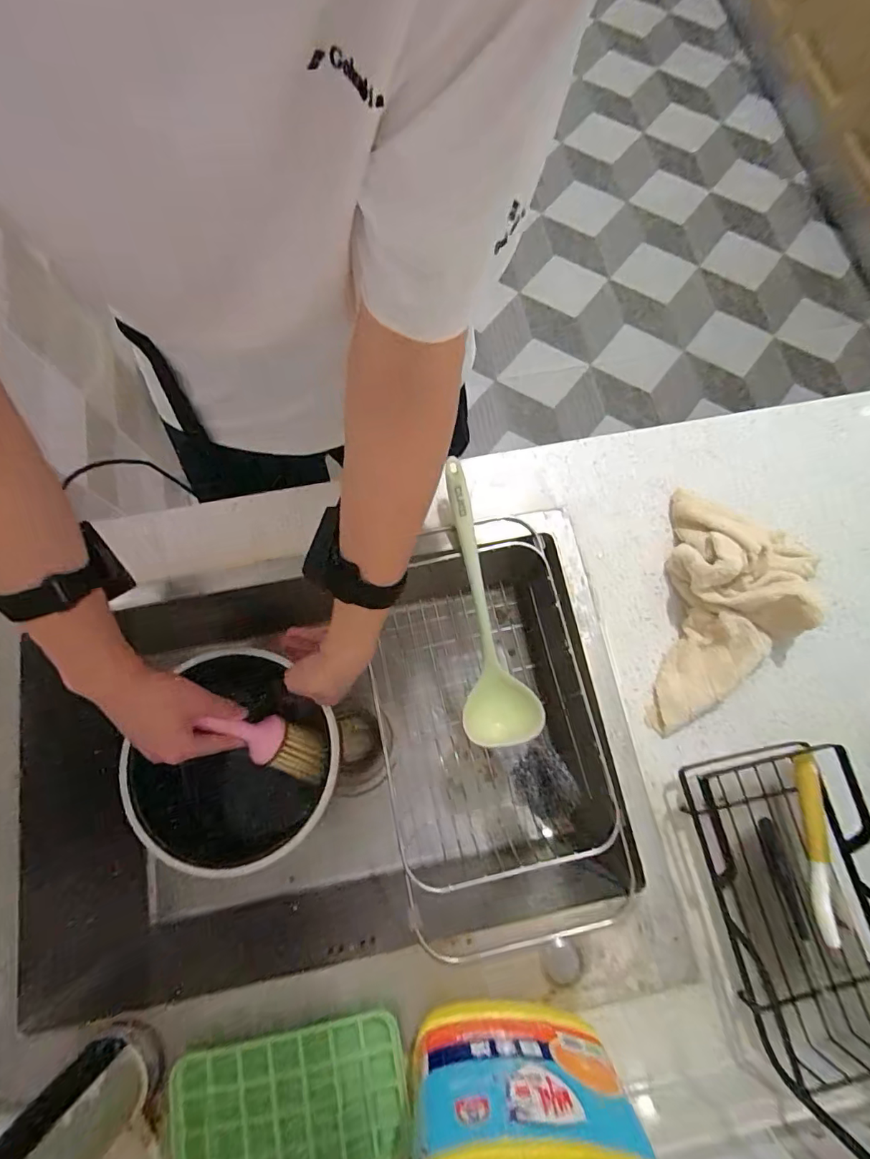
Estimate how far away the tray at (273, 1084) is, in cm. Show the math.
Edges: (167, 1084), (407, 1084)
Real span: about 18.6 cm
Span in pixels = 407 - 167 = 240 px
Focal length: about 500 px
Distance from the camera = focal length * real span / span in pixels = 500 * 18.6 / 240 = 38.8 cm
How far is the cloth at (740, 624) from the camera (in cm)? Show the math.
Edges: (690, 492), (663, 736)
Real span: about 24.0 cm
Span in pixels = sqrt((690 - 663)^2 + (736 - 492)^2) = 245 px
Distance from the camera = focal length * real span / span in pixels = 500 * 24.0 / 245 = 49.0 cm
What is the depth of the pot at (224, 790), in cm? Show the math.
Edges: (228, 648), (228, 877)
Real span: about 26.1 cm
Span in pixels = 877 - 648 = 229 px
Distance from the camera = focal length * real span / span in pixels = 500 * 26.1 / 229 = 57.0 cm
